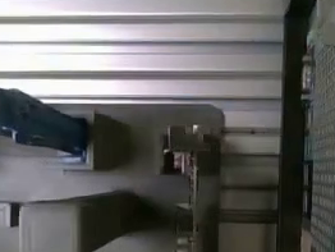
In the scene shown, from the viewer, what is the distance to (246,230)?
346 millimetres

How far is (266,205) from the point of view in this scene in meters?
0.346

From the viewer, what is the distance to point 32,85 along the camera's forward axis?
37.8cm

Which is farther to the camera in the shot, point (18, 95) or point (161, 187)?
point (161, 187)

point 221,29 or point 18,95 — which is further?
point 221,29

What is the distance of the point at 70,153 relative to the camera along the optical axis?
344 millimetres

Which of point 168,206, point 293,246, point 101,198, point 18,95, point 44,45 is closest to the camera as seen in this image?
point 18,95

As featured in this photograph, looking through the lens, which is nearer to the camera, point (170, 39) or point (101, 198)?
point (101, 198)

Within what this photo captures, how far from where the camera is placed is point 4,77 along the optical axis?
38.1 centimetres

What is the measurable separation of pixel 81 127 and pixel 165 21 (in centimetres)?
10.2

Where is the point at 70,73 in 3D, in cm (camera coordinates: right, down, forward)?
(-6.8, -3.7, 37.4)

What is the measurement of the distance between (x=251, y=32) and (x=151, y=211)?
0.143 m

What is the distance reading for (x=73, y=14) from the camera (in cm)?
37.7

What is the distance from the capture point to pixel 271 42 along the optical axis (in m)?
0.355

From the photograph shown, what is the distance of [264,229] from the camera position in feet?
1.127

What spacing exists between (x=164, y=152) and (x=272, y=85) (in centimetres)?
9.0

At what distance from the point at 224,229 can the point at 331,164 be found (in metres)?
0.136

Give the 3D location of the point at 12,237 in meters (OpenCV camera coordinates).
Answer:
(-0.109, 0.079, 0.358)

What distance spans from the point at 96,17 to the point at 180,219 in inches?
6.56

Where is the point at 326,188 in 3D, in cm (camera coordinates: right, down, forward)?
(7.8, 3.0, 23.8)

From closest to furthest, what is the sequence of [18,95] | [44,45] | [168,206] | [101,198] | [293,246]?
[18,95]
[101,198]
[293,246]
[168,206]
[44,45]

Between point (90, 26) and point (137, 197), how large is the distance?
12.7 cm

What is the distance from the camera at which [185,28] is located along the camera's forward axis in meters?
0.364
